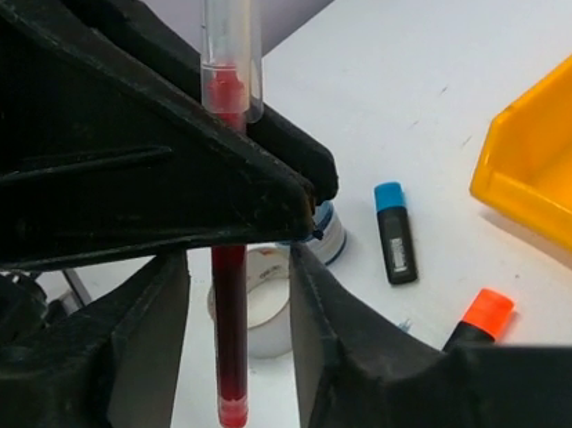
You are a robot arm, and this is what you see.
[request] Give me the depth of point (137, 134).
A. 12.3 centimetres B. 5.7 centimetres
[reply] A.
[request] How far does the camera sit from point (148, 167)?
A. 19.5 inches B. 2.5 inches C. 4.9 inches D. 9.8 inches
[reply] C.
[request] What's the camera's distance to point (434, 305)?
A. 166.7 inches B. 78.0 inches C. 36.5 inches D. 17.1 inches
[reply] D.
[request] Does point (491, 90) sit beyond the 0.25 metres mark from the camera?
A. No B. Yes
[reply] B.
